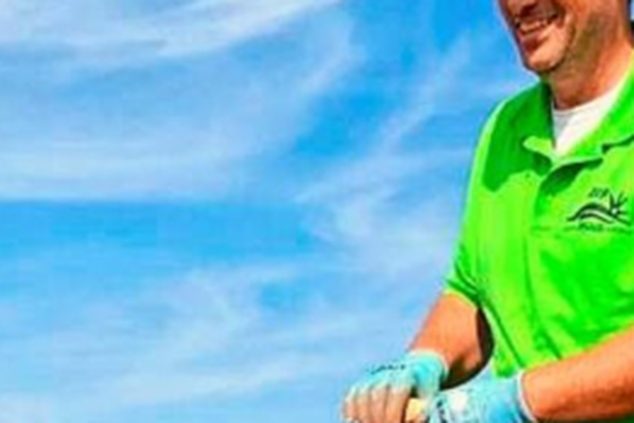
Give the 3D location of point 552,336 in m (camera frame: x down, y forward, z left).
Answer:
(0.26, 3.77, -0.48)

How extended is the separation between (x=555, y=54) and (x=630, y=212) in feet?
1.23

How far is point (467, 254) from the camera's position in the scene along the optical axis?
4.15 m

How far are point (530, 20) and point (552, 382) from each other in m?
0.76

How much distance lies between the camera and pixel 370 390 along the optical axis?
3918 mm

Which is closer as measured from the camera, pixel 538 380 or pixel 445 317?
pixel 538 380

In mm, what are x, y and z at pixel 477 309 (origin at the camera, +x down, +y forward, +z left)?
(225, 4225, -367)

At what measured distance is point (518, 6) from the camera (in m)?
3.78

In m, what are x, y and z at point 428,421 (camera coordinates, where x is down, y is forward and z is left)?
(0.44, 3.84, -0.23)

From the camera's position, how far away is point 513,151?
159 inches

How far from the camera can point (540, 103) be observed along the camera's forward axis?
13.2 feet

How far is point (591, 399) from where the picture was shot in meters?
3.49

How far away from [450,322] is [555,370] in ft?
2.26

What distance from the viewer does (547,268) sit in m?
3.78

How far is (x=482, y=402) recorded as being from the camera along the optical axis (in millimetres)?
3681

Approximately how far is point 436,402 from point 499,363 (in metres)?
0.23

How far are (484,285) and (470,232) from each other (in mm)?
163

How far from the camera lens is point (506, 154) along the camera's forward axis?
13.3ft

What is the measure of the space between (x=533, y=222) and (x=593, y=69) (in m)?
0.34
